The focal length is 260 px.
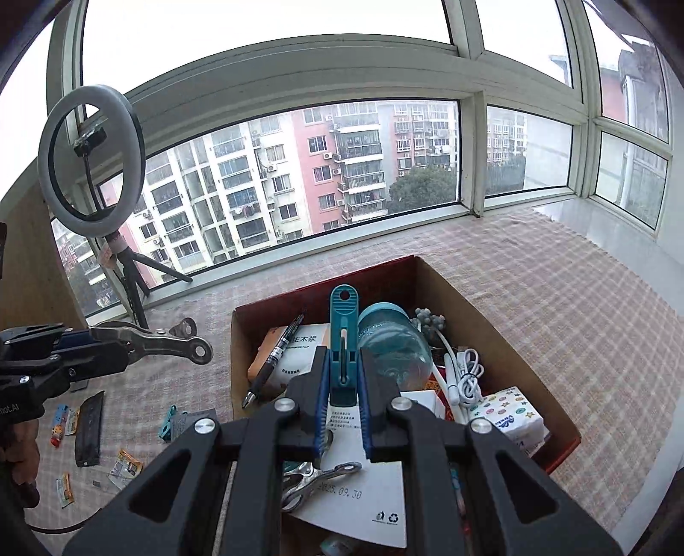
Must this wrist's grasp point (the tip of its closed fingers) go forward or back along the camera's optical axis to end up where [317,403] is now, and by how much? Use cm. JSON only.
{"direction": "back", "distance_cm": 4.8}

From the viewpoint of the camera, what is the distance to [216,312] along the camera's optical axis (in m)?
0.447

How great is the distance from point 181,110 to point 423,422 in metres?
0.492

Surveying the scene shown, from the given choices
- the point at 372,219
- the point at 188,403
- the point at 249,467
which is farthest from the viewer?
the point at 372,219

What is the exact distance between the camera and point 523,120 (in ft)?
1.849

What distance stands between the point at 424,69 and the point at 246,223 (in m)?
0.496

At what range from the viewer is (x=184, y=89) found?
0.897 feet

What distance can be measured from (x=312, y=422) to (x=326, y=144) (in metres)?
0.527

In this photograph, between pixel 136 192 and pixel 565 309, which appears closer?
pixel 136 192

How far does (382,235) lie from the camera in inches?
23.35

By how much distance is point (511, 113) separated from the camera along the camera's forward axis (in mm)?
541

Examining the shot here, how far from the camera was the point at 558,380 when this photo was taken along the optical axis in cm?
23.8

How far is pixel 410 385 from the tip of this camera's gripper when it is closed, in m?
0.111

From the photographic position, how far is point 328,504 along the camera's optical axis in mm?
142

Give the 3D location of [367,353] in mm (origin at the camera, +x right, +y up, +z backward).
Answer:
(11, -30, -112)

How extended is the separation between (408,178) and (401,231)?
13.1 cm

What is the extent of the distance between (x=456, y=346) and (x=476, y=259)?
0.250 m

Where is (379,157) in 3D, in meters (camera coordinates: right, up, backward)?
(0.081, 0.283, -0.532)

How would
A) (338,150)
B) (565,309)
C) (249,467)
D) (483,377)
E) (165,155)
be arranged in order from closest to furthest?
(249,467)
(483,377)
(565,309)
(165,155)
(338,150)

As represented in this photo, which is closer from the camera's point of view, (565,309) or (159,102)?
(159,102)

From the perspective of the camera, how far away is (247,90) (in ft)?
1.053

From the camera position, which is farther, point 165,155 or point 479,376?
point 165,155

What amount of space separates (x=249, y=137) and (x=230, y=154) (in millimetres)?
49

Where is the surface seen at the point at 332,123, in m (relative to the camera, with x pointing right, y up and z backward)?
(-0.022, 0.325, -0.459)

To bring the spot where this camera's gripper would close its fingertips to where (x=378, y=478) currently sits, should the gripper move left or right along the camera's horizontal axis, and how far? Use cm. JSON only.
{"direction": "right", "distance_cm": 2.3}

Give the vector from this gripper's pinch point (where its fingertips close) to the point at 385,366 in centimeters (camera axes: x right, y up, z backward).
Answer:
(3.5, -3.3, -8.6)

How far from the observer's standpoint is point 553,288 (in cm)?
36.9
